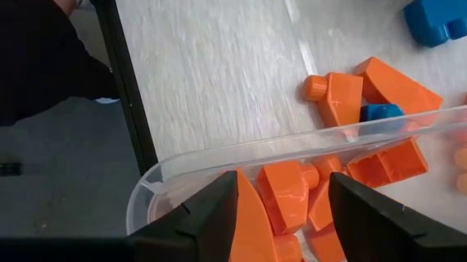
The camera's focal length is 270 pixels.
Suppose the picture were reflected as in a mirror. Where would the gripper sit relative to the blue block at pixel [437, 14], right or left?
[1] left
[2] right
Answer: 2
Which direction, left or right, in the image should the blue block at pixel [437, 14] be carried to place it onto the sloped orange block at pixel [254, 258]?
[1] right
[2] left
Answer: 2
